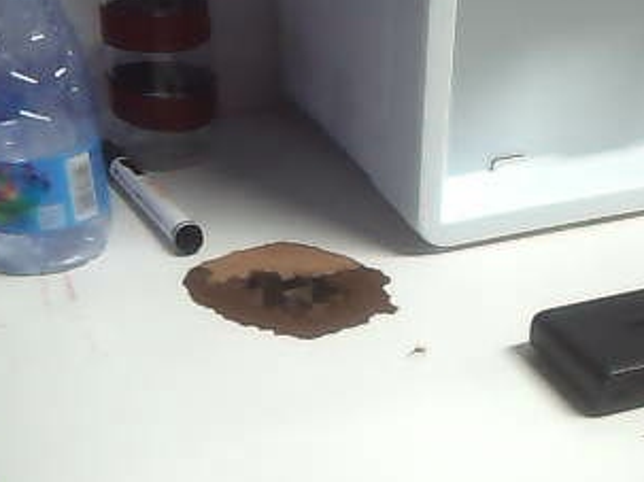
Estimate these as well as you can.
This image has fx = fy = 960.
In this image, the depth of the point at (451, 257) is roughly 487 mm.
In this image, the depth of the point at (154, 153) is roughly 603 mm.
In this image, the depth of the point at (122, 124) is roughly 606 mm.
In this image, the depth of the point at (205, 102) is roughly 604 mm.
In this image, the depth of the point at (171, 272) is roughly 486 mm.
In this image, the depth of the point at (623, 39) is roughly 518 mm.
